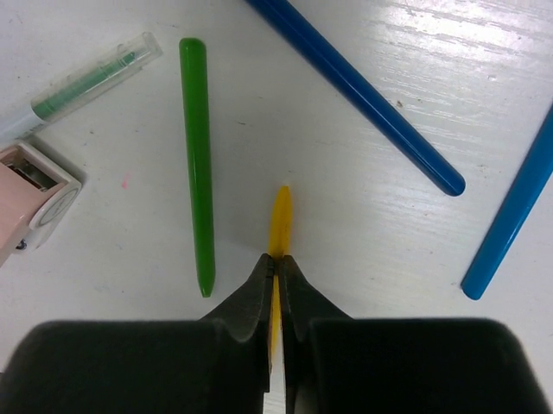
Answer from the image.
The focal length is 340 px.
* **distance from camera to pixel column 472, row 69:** 11 centimeters
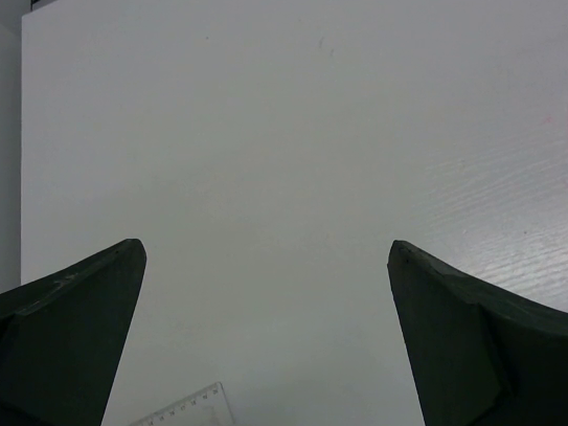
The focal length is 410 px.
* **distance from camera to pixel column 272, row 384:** 31 centimeters
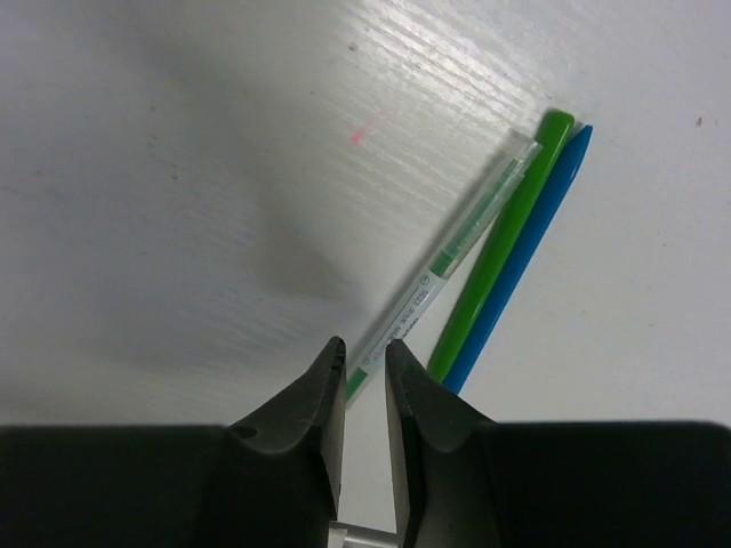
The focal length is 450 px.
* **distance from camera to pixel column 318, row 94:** 13 centimeters
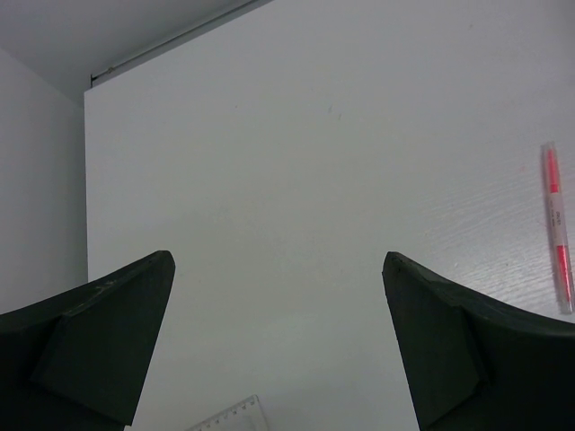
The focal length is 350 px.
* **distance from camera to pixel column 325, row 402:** 31 centimeters
